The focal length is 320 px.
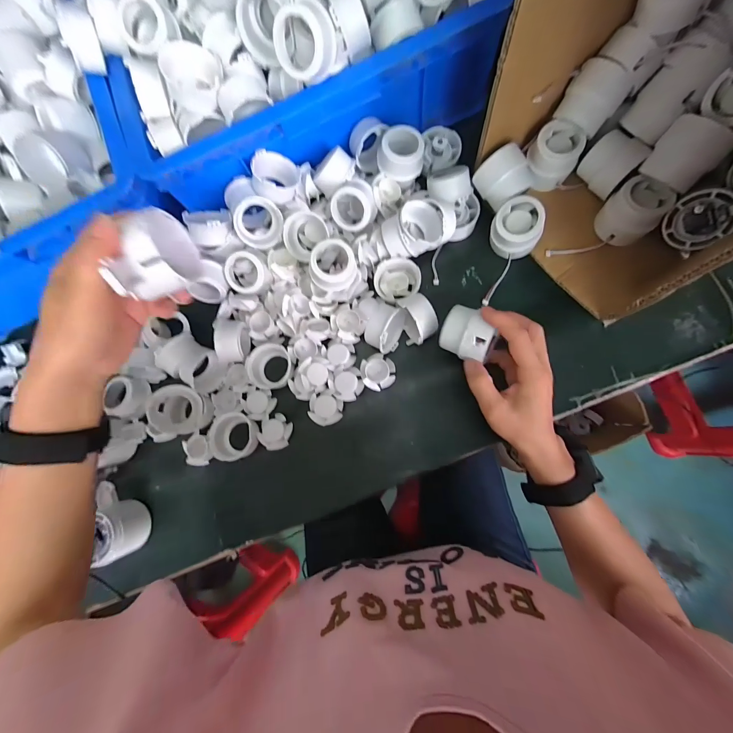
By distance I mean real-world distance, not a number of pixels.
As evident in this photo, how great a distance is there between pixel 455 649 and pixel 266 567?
0.944 m

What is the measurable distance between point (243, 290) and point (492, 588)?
0.391 m

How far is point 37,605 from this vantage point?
23.4 centimetres

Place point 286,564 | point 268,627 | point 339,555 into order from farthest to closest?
point 286,564 > point 339,555 > point 268,627

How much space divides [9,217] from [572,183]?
2.396ft

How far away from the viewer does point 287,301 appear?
0.376 metres

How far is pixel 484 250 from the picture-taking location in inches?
15.45

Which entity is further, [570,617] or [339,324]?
[339,324]

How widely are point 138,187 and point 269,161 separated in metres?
0.141

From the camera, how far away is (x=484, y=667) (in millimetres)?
196

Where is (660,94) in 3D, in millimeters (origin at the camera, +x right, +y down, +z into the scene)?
(285, -264, 309)

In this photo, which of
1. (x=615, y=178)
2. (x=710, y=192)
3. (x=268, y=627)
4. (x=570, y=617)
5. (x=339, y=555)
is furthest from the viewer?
(x=339, y=555)

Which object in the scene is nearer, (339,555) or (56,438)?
(56,438)

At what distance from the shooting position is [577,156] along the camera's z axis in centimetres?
34.7

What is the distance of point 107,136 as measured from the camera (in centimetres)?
34.1

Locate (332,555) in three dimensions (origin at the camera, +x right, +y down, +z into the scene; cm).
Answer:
(-6.5, 36.0, 60.7)

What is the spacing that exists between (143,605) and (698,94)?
641 millimetres

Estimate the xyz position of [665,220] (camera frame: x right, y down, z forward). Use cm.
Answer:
(30.6, -14.9, 32.6)

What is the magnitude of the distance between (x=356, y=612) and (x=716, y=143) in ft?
1.607

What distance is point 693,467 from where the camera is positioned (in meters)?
0.980

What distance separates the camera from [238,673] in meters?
0.208

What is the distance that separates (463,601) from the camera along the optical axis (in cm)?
24.0

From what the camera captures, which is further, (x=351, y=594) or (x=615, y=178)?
(x=615, y=178)
